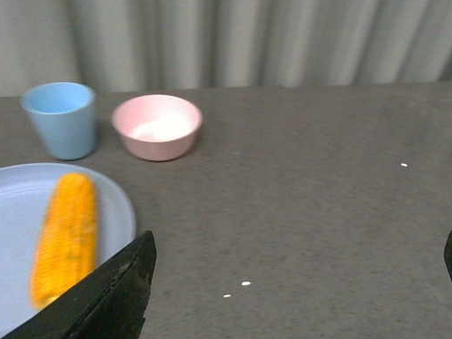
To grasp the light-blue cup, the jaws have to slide left.
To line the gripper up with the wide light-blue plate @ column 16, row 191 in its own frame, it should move 0.298 m to the left and 0.163 m down.
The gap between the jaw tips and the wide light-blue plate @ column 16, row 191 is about 0.425 m.
